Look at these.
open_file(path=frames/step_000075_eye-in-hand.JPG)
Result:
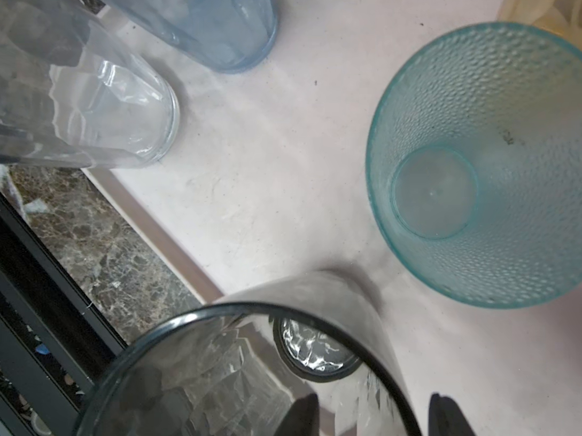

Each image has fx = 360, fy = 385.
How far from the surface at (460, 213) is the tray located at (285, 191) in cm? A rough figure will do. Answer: 11 centimetres
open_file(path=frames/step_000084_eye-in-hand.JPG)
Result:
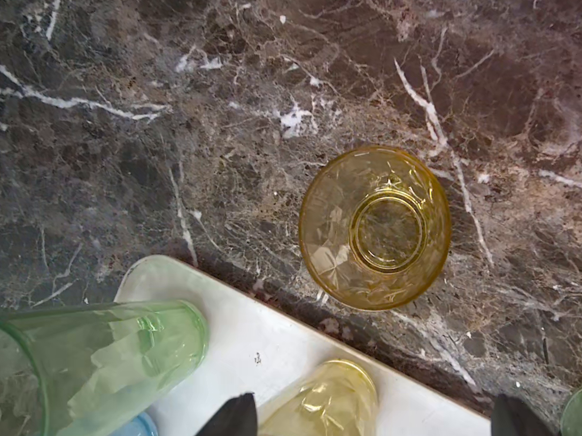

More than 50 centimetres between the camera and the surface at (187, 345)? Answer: no
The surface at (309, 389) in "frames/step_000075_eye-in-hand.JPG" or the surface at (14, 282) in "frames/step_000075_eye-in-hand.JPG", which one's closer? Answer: the surface at (309, 389) in "frames/step_000075_eye-in-hand.JPG"
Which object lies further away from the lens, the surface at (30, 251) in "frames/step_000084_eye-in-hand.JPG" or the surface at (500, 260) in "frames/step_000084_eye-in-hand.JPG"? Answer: the surface at (30, 251) in "frames/step_000084_eye-in-hand.JPG"
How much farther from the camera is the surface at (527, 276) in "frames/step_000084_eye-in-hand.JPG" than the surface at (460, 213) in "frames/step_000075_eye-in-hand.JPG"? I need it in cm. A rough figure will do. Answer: 3 centimetres
